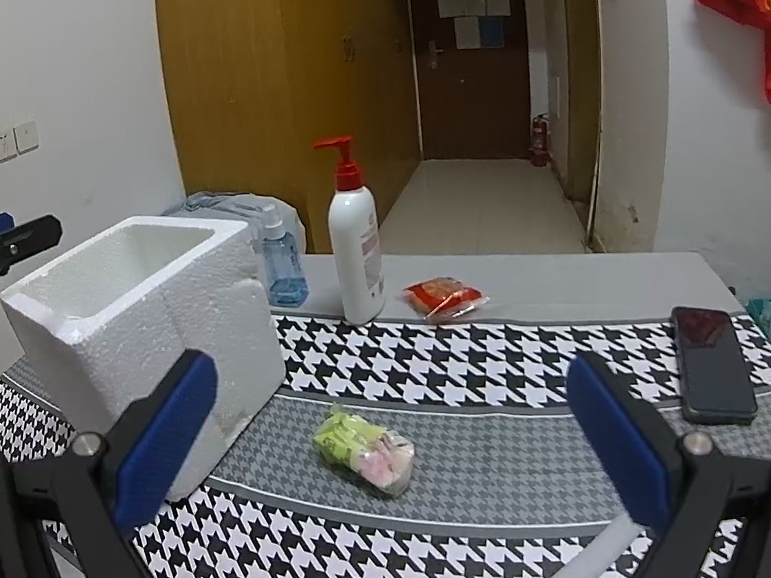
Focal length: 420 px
If the right half of the photo were blacked out, could you still see the white foam strip?
[1] no [2] yes
1
A crop window is centered on the phone. To re-center it on the red packet located at x=444, y=298, which way should it slide, right or left?
[1] left [2] right
1
Starting at the camera, which would the arm touch after the longer straight move, the white foam strip or the pump bottle located at x=356, y=257?
[1] the white foam strip [2] the pump bottle
2
If a robot asked for the rightmost of the small blue spray bottle located at x=280, y=264 and the red packet located at x=444, y=298 picked the small blue spray bottle located at x=280, y=264, did it make a mistake?
[1] no [2] yes
2
Would the centre of the photo get closer to the white foam strip if the white foam strip were nudged slightly leftward?
[1] no [2] yes
2
If the image were rotated by 180 degrees, would the small blue spray bottle located at x=280, y=264 lie to the left or right of the phone?
[1] left [2] right
2
